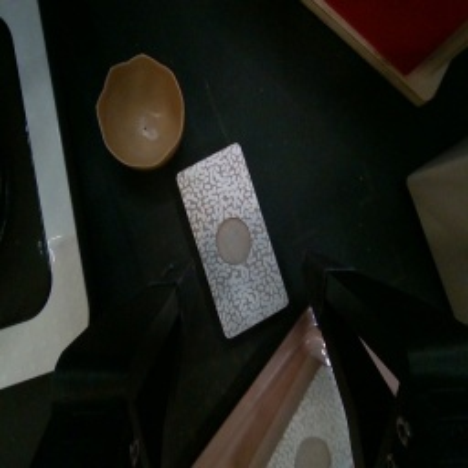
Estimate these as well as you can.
Q: Judging by the photo, is the patterned rice packet more to the left or more to the right than the wooden bowl seen at 141,105?
A: Right
Q: With the gripper camera view in mind, would the patterned rice packet be wider than 5.9 centimeters? Write 1 for yes and 0 for no.
A: 0
Q: To get to the patterned rice packet, what vertical direction in the photo does the wooden bowl seen at 141,105 need to move in?
A: Down
